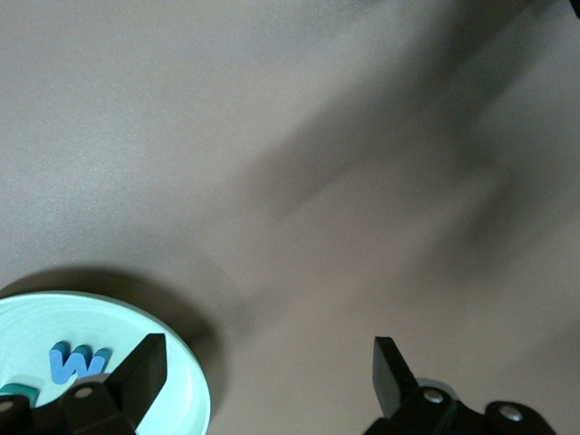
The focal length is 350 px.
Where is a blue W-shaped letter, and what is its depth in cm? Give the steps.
Location: (65, 362)
Endpoints: (50, 362), (106, 362)
Span in the image = 106 - 50 = 56 px
Actual span ~ 3.9 cm
Depth = focal length * actual span / span in the image = 350 * 3.9 / 56 = 24.4 cm
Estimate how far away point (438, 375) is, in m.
0.327
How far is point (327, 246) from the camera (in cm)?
26.9
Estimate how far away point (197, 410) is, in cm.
28.6
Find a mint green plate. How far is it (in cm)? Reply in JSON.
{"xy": [37, 321], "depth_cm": 25.2}
